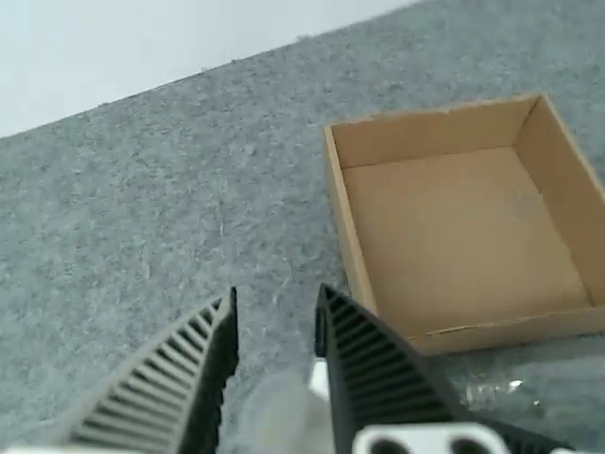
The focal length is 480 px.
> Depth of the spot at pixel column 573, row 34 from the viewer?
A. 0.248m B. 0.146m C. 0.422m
C
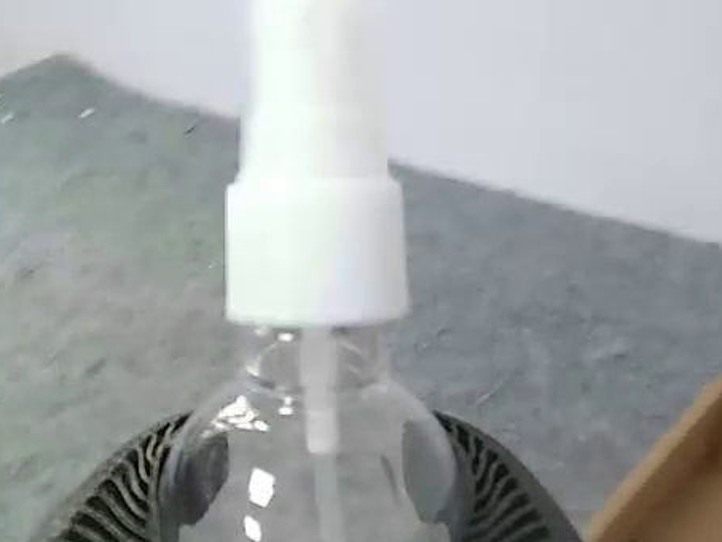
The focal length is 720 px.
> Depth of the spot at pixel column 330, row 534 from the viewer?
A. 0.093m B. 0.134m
A
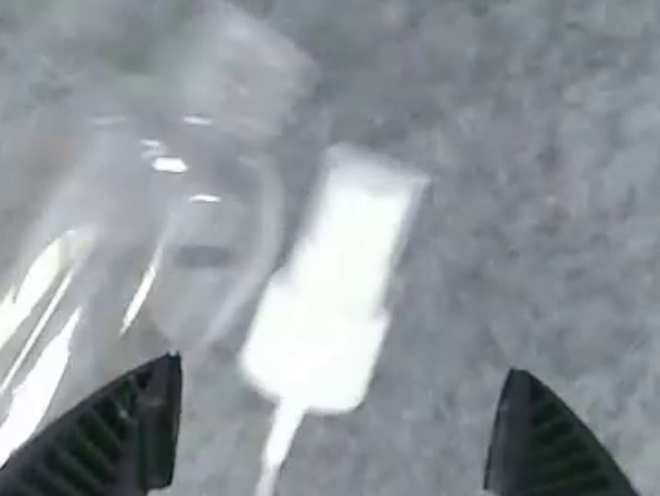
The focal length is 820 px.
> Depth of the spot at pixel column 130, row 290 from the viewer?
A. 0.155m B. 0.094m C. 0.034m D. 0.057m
A
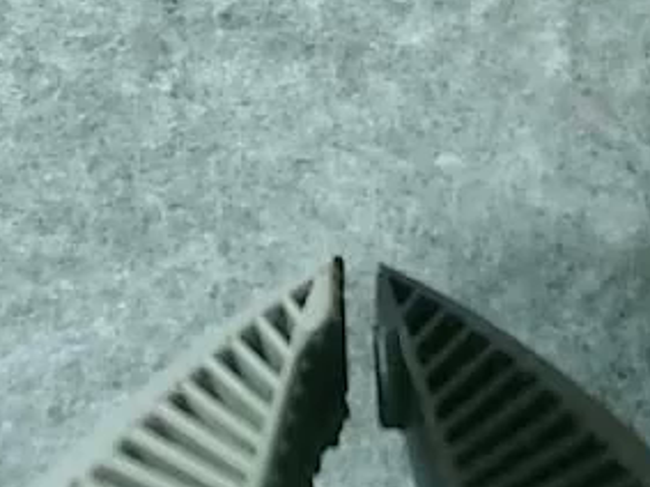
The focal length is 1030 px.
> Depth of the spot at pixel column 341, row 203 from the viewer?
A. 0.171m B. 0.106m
A
